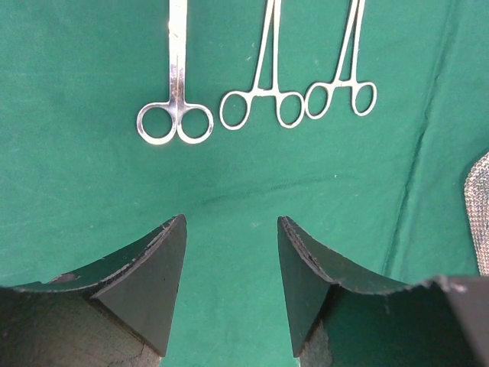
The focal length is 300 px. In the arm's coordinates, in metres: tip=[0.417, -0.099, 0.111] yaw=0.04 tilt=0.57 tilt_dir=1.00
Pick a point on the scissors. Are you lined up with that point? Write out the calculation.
Scissors: pixel (177, 106)
Where the gripper would land: (196, 161)
Error right in the image ≈ -0.011 m
Error up in the image ≈ 0.042 m
Image right, in the arm's axes = (cos(yaw), sin(yaw)) = (cos(0.04), sin(0.04)) = (0.999, 0.040)
Image up, in the arm's axes = (-sin(yaw), cos(yaw)) = (-0.040, 0.999)
Move = error right * image right + error up * image up = -0.011 * (0.999, 0.040) + 0.042 * (-0.040, 0.999) = (-0.013, 0.042) m
Target = tip + move = (0.417, -0.099) + (-0.013, 0.042) = (0.404, -0.057) m
Length of the move = sqrt((-0.013)^2 + 0.042^2) = 0.044 m
Lined up (within 0.02 m)? 0.044 >= 0.02, so no
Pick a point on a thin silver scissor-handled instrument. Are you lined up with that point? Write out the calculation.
Thin silver scissor-handled instrument: pixel (357, 13)
Where the gripper would land: (196, 161)
Error right in the image ≈ 0.127 m
Error up in the image ≈ 0.104 m
Image right, in the arm's axes = (cos(yaw), sin(yaw)) = (cos(0.04), sin(0.04)) = (0.999, 0.040)
Image up, in the arm's axes = (-sin(yaw), cos(yaw)) = (-0.040, 0.999)
Move = error right * image right + error up * image up = 0.127 * (0.999, 0.040) + 0.104 * (-0.040, 0.999) = (0.123, 0.109) m
Target = tip + move = (0.417, -0.099) + (0.123, 0.109) = (0.540, 0.010) m
Length of the move = sqrt(0.123^2 + 0.109^2) = 0.164 m
Lined up (within 0.02 m)? 0.164 >= 0.02, so no
